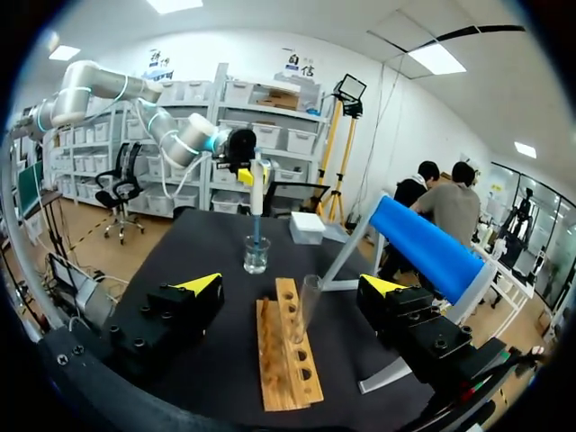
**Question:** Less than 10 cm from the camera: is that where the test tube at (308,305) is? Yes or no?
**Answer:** no

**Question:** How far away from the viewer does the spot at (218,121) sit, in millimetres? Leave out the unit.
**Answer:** 1691

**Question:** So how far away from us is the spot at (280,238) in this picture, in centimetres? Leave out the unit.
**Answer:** 66.3

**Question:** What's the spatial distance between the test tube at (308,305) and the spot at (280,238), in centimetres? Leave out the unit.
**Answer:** 47.9

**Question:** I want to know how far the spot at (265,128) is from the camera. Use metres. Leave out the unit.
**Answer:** 1.684

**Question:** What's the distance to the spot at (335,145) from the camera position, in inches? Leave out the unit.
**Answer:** 92.4

